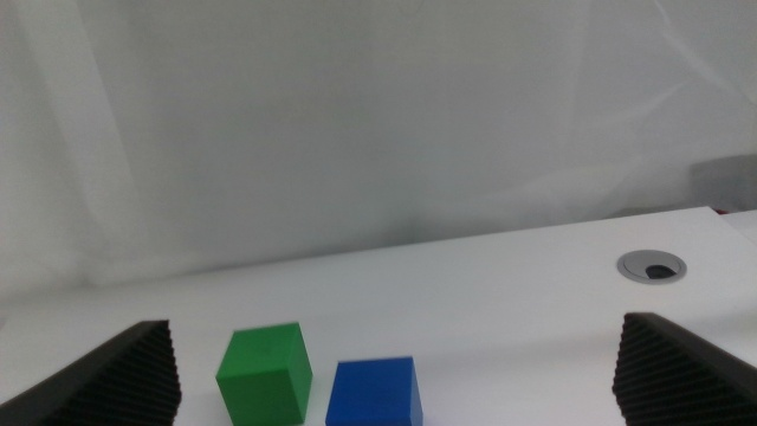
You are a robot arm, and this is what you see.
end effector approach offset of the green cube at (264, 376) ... 0.198 m
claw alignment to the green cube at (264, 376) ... left: 0.084 m, down: 0.157 m
